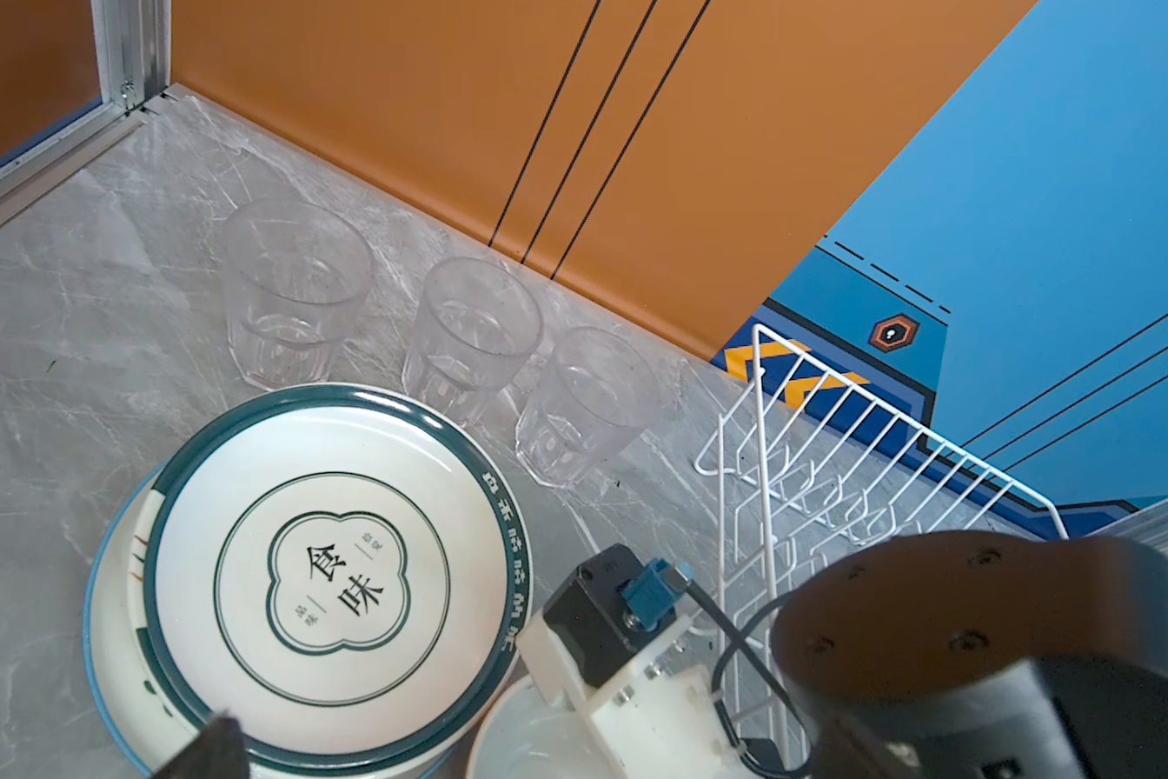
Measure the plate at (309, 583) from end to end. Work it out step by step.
Real size ≈ 18.7 cm
Opposite edges: (164, 467), (452, 742)
Size in pixels = √((452 - 164)² + (742 - 467)²) = 398 px
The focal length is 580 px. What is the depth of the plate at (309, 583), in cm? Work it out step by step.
Depth = focal length · real size / size in pixels = 580 · 18.7 / 398 = 27.3 cm
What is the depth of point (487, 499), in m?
0.358
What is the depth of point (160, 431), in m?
0.338
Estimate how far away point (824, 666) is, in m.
0.120
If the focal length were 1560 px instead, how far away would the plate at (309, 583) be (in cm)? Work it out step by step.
Depth = focal length · real size / size in pixels = 1560 · 18.7 / 398 = 73.3 cm
